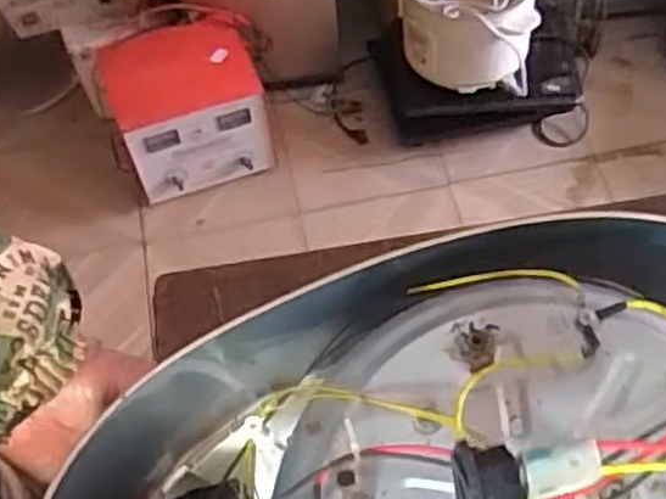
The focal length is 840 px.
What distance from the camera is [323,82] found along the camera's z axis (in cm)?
165.4

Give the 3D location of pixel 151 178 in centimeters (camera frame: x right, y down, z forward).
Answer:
(-31.5, -12.1, 151.6)

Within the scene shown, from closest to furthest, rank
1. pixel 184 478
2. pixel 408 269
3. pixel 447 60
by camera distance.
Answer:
1. pixel 408 269
2. pixel 184 478
3. pixel 447 60

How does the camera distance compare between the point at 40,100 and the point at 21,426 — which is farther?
the point at 40,100

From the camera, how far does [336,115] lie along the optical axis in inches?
64.47

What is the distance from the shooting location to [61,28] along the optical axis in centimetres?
156.2

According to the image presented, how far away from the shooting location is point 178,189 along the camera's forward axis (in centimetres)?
155.2

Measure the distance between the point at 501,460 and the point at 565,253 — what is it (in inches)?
5.54

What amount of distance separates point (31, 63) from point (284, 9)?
48.9 cm

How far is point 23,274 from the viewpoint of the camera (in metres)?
0.397

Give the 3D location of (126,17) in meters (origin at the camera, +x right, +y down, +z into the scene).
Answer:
(-0.351, -0.393, 1.516)

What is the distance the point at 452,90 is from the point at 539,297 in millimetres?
1190

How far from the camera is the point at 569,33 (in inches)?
64.09

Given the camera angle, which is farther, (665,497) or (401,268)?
(401,268)

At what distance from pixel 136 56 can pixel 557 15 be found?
0.786m

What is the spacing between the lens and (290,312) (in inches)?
16.07

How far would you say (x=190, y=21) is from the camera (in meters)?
1.495

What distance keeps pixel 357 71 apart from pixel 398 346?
1.364 meters

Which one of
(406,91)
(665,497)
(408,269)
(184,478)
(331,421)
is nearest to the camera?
(665,497)

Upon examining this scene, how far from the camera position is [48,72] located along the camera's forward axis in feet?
5.349

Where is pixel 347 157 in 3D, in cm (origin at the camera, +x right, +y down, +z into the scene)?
(3.0, -16.8, 158.9)

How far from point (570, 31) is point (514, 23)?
1.037 ft

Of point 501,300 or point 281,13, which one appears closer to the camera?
point 501,300
